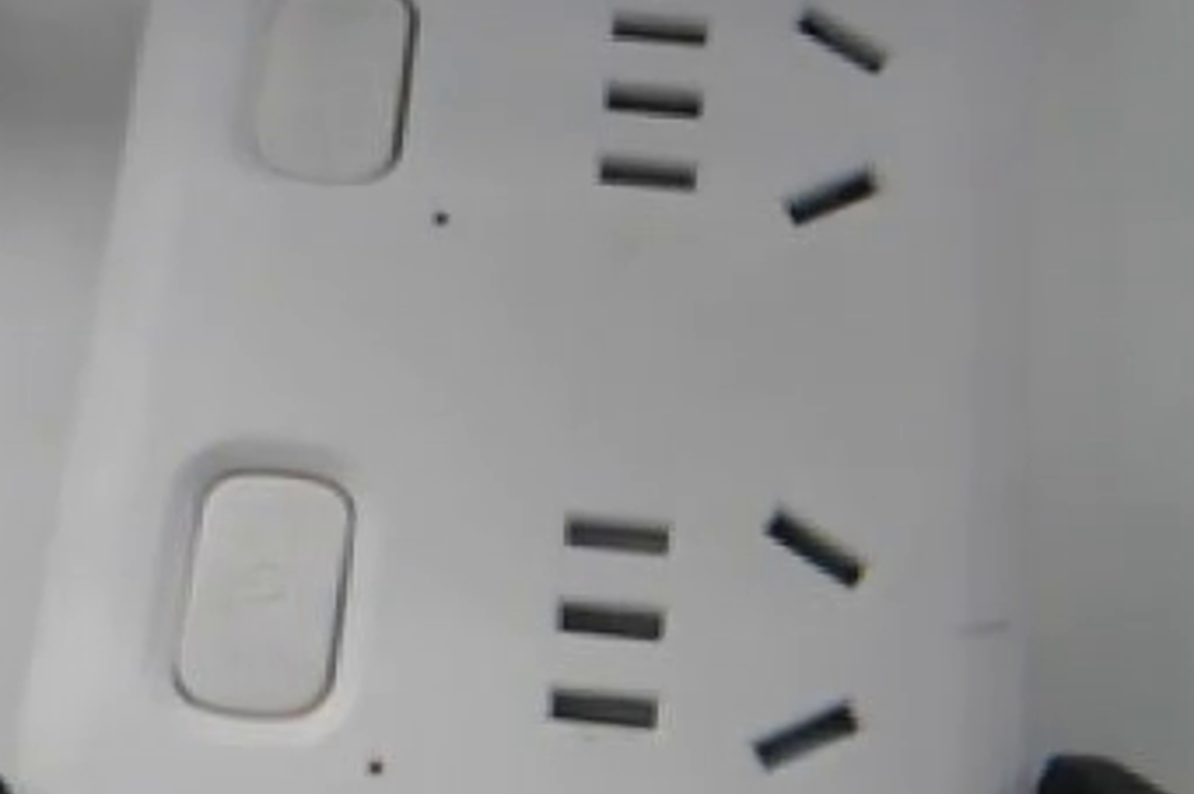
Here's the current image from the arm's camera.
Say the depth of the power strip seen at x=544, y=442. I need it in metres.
Along the camera's viewing axis, the power strip seen at x=544, y=442 is 0.110 metres out.
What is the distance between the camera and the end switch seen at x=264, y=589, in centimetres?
The estimated depth of the end switch seen at x=264, y=589 from the camera is 10.8 centimetres.
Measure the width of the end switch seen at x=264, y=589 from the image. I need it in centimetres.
From the image, the width of the end switch seen at x=264, y=589 is estimated at 1.0 centimetres.
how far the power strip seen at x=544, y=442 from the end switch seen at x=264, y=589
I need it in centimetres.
As the crow flies, the power strip seen at x=544, y=442 to the end switch seen at x=264, y=589 is 2.0 centimetres.
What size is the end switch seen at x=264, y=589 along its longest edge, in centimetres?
Measured end to end, the end switch seen at x=264, y=589 is approximately 1.5 centimetres.
